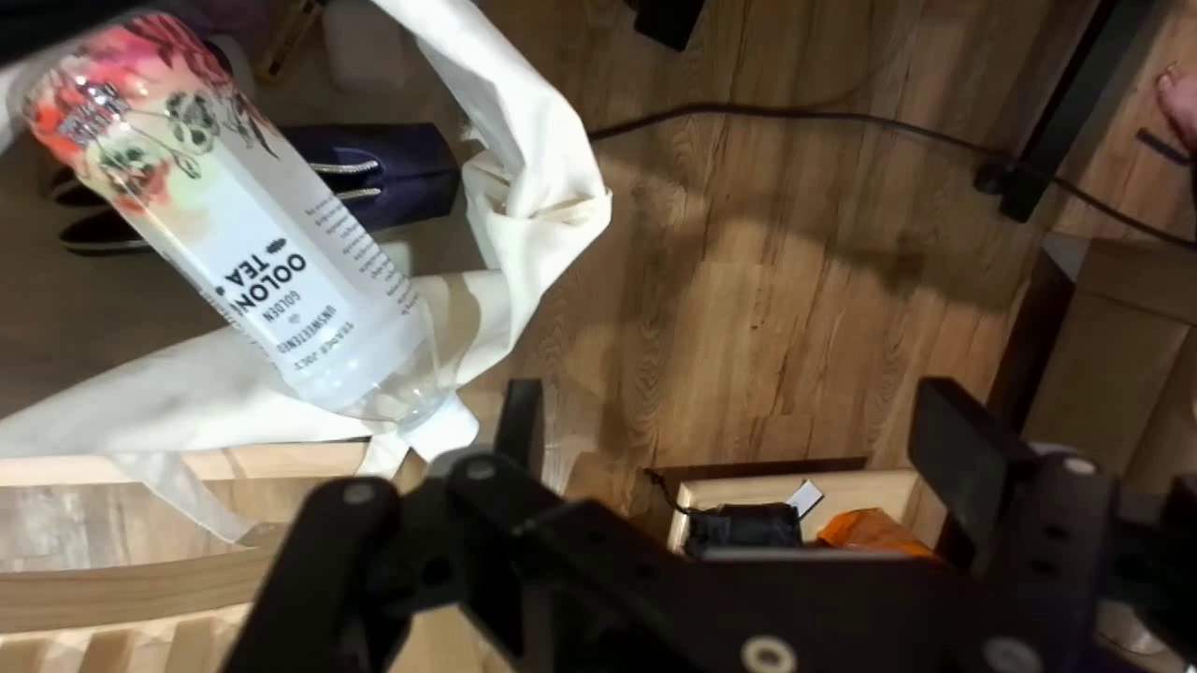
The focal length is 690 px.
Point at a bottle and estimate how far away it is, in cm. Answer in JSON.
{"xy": [143, 118], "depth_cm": 24.0}
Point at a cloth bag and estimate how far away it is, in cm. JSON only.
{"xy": [197, 398], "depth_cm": 29.2}
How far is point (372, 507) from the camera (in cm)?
10.4
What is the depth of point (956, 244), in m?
1.408
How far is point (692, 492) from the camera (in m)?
1.207
